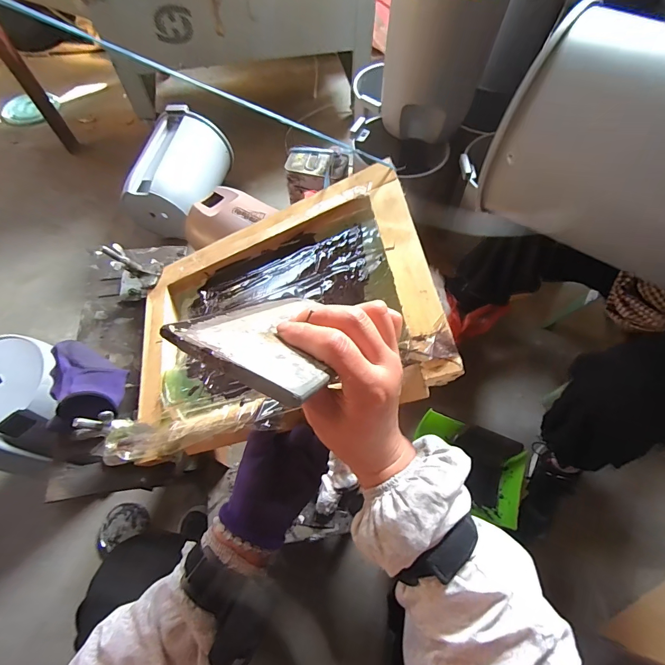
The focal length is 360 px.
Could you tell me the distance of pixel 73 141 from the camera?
1400mm

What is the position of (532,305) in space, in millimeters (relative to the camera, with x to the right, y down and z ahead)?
(647, -88, 1177)

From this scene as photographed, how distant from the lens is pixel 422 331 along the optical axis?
0.314 m

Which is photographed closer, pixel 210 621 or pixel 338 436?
pixel 338 436

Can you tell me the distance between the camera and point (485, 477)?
0.794 m

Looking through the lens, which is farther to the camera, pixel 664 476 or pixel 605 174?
pixel 664 476

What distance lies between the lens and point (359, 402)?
0.237 m

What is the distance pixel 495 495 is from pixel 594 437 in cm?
28.3

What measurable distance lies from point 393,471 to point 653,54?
17.85 inches

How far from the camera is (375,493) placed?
10.83 inches

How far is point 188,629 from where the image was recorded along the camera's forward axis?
308 millimetres

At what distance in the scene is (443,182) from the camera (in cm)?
101.7

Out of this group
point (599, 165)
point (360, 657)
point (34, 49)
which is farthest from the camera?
point (34, 49)

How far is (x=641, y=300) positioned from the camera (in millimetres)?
636

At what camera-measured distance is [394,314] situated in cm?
28.8

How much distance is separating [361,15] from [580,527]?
5.477ft

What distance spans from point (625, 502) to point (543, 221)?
785 millimetres

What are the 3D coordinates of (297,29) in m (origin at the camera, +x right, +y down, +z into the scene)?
(-0.142, -1.246, 1.495)

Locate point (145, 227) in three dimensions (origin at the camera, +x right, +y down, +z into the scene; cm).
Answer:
(-62.1, -34.8, 120.6)

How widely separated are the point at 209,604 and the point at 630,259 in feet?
1.857

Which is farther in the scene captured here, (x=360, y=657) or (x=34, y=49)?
(x=34, y=49)

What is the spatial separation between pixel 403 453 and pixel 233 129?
132.9cm

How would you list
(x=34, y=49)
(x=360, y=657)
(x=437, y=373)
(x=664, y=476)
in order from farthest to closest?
(x=34, y=49) > (x=664, y=476) > (x=360, y=657) > (x=437, y=373)
